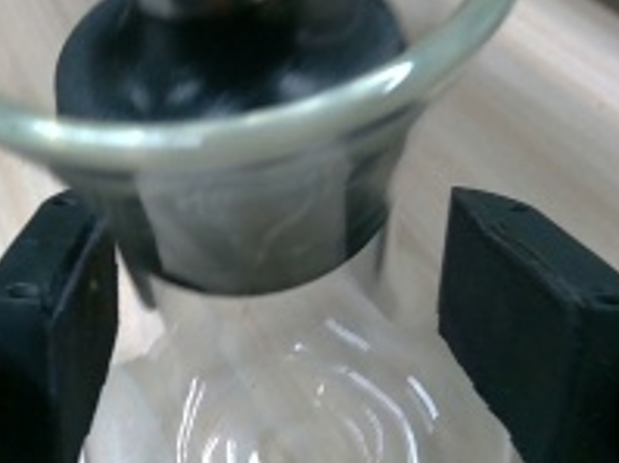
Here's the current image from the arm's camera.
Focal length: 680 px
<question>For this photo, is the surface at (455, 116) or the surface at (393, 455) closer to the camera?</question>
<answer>the surface at (393, 455)</answer>
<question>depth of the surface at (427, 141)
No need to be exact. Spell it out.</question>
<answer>two hundred thirty-five millimetres</answer>
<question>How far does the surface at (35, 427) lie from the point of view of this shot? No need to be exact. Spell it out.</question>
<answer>sixty-eight millimetres</answer>
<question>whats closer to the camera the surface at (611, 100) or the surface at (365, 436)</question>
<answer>the surface at (365, 436)</answer>
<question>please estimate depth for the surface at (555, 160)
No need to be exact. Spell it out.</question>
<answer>two hundred twenty-eight millimetres</answer>
